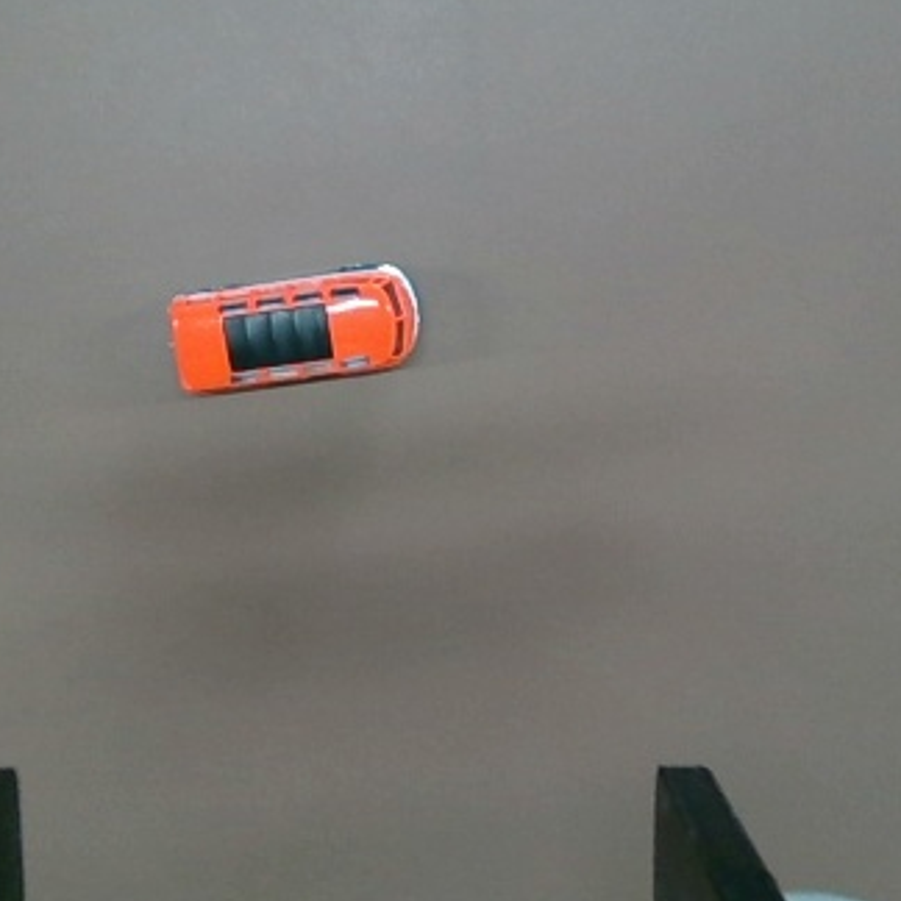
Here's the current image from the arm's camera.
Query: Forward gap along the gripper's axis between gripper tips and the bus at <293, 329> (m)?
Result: 0.363 metres
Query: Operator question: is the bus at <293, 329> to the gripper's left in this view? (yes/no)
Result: yes
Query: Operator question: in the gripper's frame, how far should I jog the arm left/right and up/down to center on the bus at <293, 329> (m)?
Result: 0.046 metres left; 0.055 metres up
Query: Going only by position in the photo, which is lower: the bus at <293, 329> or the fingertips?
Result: the fingertips
